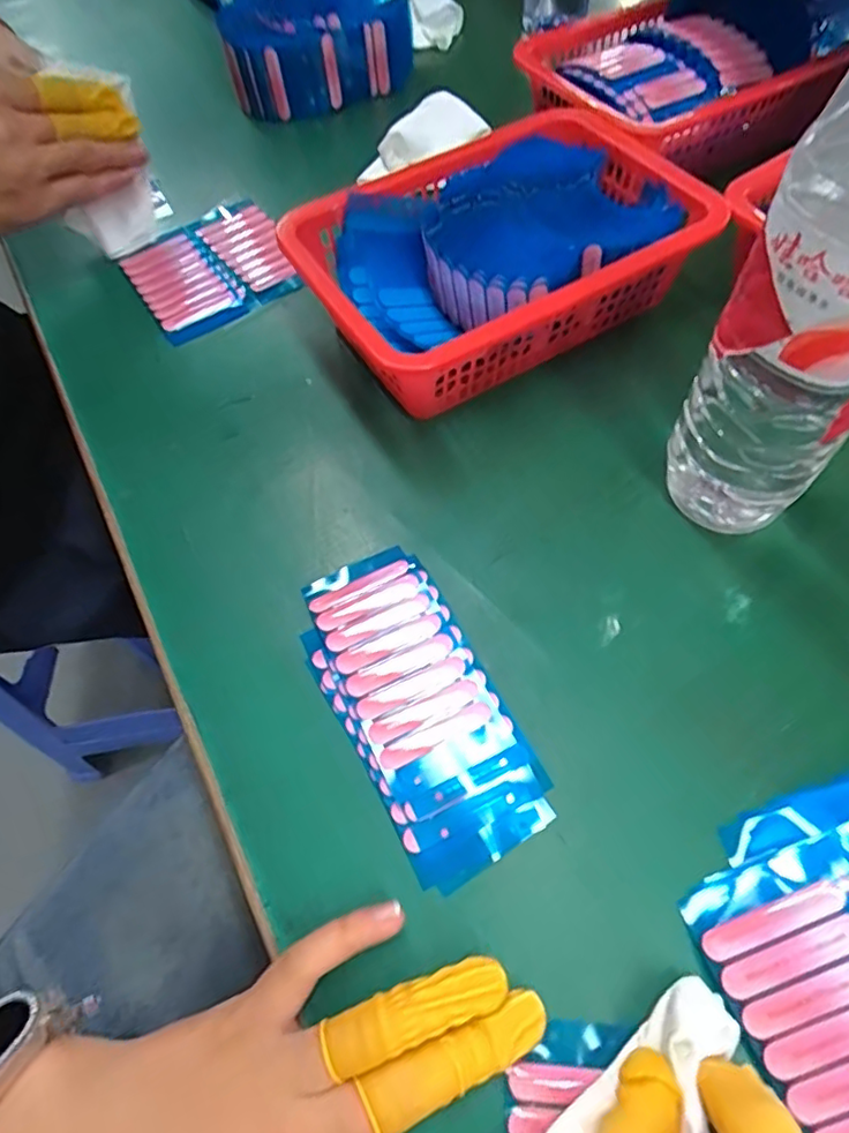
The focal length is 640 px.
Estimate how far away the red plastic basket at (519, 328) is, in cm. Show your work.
Edge pixels: (355, 354), (703, 182)
Physical size ~ 23.1 cm
Apparent size = sqrt((703 - 355)**2 + (354 - 182)**2) = 388 px
Distance = focal length * physical size / apparent size = 640 * 23.1 / 388 = 38.1 cm
